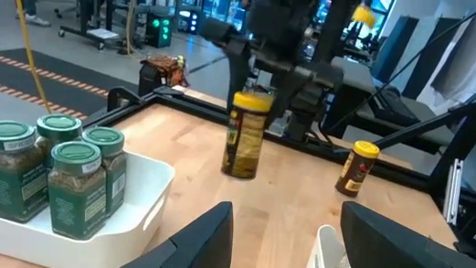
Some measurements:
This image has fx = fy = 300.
Question: Where does the yellow-lidded jar at 252,104 sit relative to the end effector, in its frame, along all three axes, in millimetres? Reply in plain English.
Answer: For the tool tip to get to the yellow-lidded jar at 252,104, move it 18 mm left, 6 mm up and 258 mm forward.

